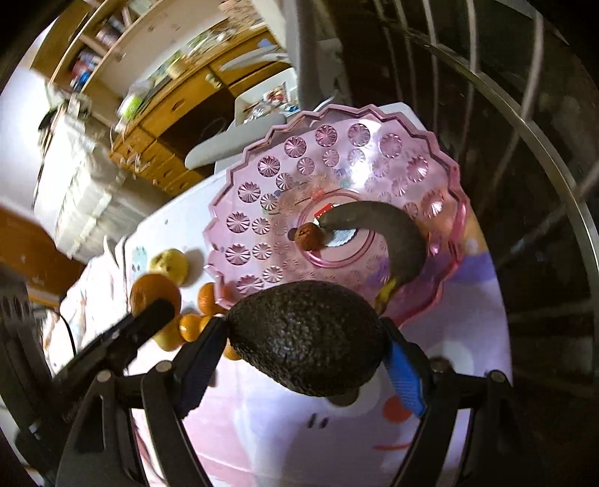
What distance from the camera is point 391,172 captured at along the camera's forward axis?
0.775 feet

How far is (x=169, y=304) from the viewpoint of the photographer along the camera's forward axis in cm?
14.1

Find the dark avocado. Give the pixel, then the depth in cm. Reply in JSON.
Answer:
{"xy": [306, 337], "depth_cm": 9.1}

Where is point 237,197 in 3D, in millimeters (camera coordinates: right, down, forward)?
(-82, -79, 283)

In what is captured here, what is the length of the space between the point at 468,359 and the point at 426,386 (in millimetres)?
176

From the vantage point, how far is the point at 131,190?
1197 millimetres

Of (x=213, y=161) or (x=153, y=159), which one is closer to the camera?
(x=213, y=161)

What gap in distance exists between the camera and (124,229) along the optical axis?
4.753 ft

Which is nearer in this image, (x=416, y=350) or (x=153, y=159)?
(x=416, y=350)

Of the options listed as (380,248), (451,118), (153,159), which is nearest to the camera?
(380,248)

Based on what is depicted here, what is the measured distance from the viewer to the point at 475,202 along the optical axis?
0.40 meters

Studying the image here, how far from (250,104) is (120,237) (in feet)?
5.32

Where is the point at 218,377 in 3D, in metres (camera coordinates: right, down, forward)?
(-0.118, 0.171, 0.282)

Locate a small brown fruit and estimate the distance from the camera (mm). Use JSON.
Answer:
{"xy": [309, 237], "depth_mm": 254}

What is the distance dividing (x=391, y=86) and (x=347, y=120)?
606mm

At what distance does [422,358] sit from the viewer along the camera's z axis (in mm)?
78

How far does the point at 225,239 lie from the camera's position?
26.6 cm

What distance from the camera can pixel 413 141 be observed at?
0.20m

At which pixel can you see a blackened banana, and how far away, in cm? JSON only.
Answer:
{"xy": [389, 232], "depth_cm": 19.5}

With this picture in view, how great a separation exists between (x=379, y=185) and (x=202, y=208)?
310 mm
